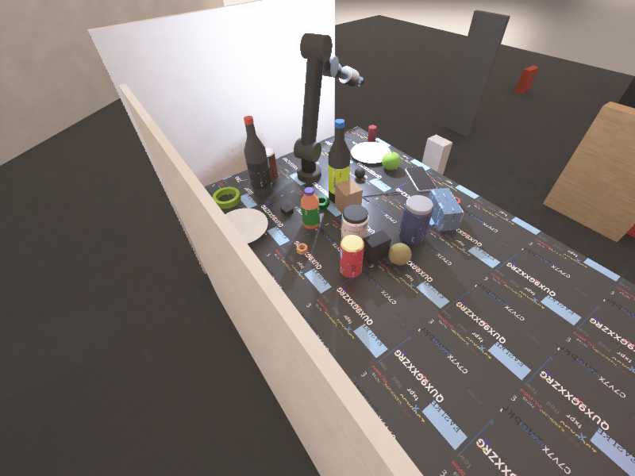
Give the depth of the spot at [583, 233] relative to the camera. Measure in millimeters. 1964 mm
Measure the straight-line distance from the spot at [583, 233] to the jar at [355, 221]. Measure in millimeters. 1842 mm
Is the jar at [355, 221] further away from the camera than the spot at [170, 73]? no
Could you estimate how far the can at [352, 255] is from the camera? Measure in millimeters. 864 mm
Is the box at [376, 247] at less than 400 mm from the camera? no
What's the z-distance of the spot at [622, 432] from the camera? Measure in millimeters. 646 mm
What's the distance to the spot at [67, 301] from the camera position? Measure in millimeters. 1759 mm
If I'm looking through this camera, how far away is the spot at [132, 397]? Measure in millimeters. 1391 mm
